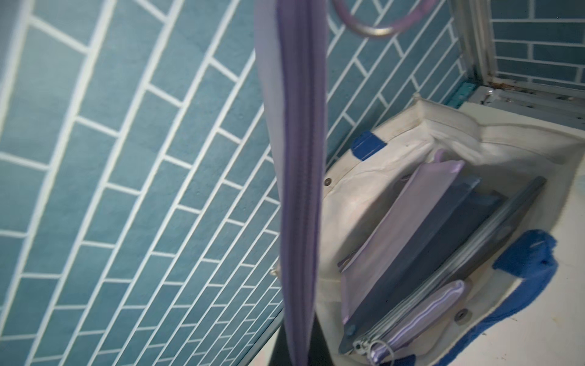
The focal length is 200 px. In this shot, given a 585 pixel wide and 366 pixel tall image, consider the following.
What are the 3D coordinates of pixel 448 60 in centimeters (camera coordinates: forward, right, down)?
(39.1, 29.3, -22.8)

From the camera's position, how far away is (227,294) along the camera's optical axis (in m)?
0.46

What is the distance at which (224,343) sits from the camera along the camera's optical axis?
56.4 cm

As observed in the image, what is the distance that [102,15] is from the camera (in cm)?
18.3

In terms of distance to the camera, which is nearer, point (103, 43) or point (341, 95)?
point (103, 43)

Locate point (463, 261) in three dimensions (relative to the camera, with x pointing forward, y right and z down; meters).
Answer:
(0.191, 0.157, 0.063)

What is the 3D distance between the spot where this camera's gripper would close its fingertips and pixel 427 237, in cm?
19.3

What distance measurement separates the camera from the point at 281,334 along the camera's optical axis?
0.07m

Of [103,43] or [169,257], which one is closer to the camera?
[103,43]

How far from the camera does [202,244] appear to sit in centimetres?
35.9

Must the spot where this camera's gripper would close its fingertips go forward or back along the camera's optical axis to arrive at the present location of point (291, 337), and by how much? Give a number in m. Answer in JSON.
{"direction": "back", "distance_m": 0.026}

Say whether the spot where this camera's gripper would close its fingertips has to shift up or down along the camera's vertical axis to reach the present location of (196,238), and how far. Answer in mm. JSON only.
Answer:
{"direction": "down", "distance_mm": 28}

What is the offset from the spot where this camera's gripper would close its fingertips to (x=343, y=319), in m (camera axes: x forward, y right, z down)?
(0.160, 0.061, 0.101)

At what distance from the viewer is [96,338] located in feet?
1.20

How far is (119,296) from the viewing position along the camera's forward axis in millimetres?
341

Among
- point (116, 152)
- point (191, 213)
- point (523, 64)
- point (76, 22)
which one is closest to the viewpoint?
point (76, 22)

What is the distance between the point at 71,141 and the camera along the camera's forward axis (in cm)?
21.6

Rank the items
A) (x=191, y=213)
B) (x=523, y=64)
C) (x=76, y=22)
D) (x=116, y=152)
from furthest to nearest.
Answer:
(x=523, y=64) > (x=191, y=213) > (x=116, y=152) > (x=76, y=22)

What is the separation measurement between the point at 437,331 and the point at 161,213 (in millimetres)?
351

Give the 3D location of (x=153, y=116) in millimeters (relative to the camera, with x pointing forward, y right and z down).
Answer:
(236, -163, -77)

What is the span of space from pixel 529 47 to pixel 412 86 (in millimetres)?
172

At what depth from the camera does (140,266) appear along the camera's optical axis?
329mm

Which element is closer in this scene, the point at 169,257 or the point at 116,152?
the point at 116,152

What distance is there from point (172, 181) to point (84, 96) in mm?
116

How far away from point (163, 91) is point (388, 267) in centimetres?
31.9

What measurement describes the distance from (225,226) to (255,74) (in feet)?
0.76

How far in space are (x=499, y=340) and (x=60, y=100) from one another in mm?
598
